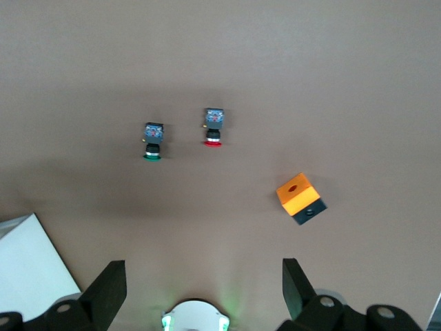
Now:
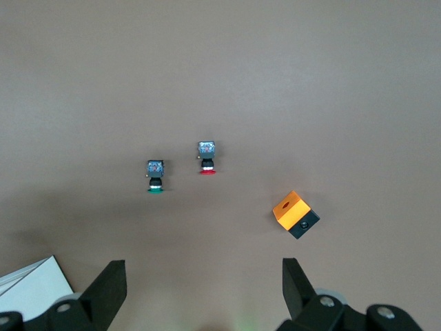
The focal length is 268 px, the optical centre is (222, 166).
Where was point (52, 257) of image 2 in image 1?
[33, 215]
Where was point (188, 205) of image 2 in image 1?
[186, 176]
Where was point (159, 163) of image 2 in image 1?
[159, 128]
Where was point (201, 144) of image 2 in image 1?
[209, 112]
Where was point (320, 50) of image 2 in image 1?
[363, 15]
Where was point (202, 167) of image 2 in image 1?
[207, 138]
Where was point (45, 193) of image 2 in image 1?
[24, 146]
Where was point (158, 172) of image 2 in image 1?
[157, 138]
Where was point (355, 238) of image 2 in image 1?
[354, 227]
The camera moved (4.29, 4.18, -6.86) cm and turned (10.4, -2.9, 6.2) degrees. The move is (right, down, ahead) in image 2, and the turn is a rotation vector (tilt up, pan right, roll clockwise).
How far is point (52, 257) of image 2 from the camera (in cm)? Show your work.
Match in image 1: (33, 215)
Lens distortion: small
Corrected for the turn = (33, 215) rotated by (-10.4, 2.9, -6.2) degrees = (52, 285)
Disparity in y = 285 − 257 = 28 px
Pixels from centre = 285 − 166 = 119 px
Depth = (focal length × move down − pixels from centre × move ahead) / disparity = (268 × 4.18 − 119 × (-6.86)) / 28 = (1120.24 − (-816.34)) / 28 = 1936.58 / 28 = 69.2 cm
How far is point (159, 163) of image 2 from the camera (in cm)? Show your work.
Match in image 1: (159, 128)
Lens distortion: small
Corrected for the turn = (159, 128) rotated by (-10.4, 2.9, -6.2) degrees = (173, 183)
Disparity in y = 183 − 163 = 20 px
Pixels from centre = 183 − 166 = 17 px
Depth = (focal length × move down − pixels from centre × move ahead) / disparity = (268 × 4.18 − 17 × (-6.86)) / 20 = (1120.24 − (-116.62)) / 20 = 1236.86 / 20 = 61.8 cm
